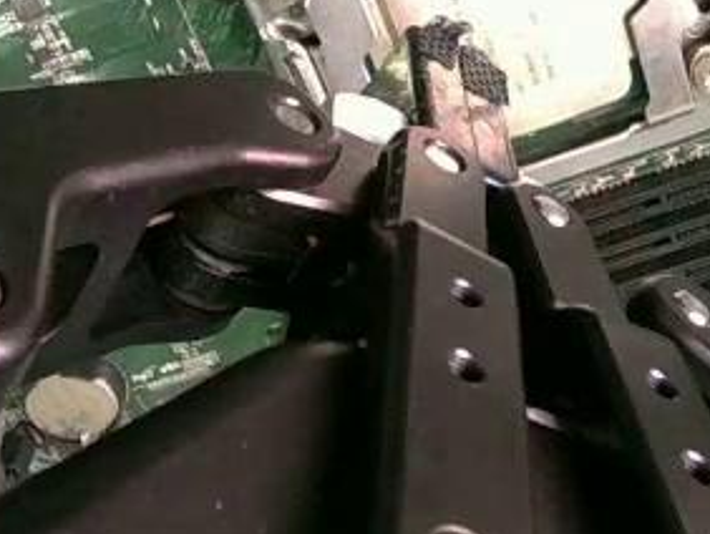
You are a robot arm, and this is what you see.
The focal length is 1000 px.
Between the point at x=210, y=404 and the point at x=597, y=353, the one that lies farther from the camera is the point at x=597, y=353.
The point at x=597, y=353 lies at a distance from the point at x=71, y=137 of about 56 mm.
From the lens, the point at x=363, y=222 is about 118 mm away.
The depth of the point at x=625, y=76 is 181 mm.
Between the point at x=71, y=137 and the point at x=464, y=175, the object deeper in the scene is the point at x=464, y=175.
